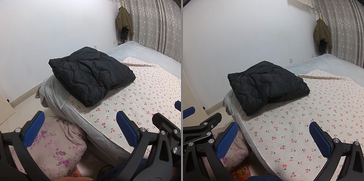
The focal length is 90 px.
Operator: Is it the case that the cherry-print cloth at (x=146, y=97) lies farther from the camera than the grey-blue bed at (x=139, y=48)?
Robot: No
Operator: Find the depth of the black quilted jacket at (x=92, y=75). A rough figure will do. Say it as you would aloud.
Robot: Fourteen inches
Operator: Which has the larger depth value, point (x=55, y=83) or the olive coat at (x=124, y=21)?
Robot: The olive coat at (x=124, y=21)
Operator: Please report how much more distance separates the camera from point (x=115, y=24) than from point (x=9, y=113). A rough figure will do. Say it as you would aloud.
Robot: Forty-one inches
Operator: how far between the black quilted jacket at (x=92, y=75) and the grey-blue bed at (x=139, y=48)
A rough figure will do. Say it as you would aloud.
Robot: Forty-five inches
Operator: How far away does point (x=62, y=43) sit from the point where this was shot? A rough figure will do. Say it as you would aloud.
Robot: Forty-one inches
Operator: How far is the cherry-print cloth at (x=146, y=97) away from the olive coat at (x=124, y=21)? A rough figure will do. Say it as you would aloud.
Robot: Eighty-six inches
Operator: Compute the depth of point (x=135, y=51) in camera coordinates. A rough figure will do. Say it as you would aloud.
Robot: Thirty-six inches
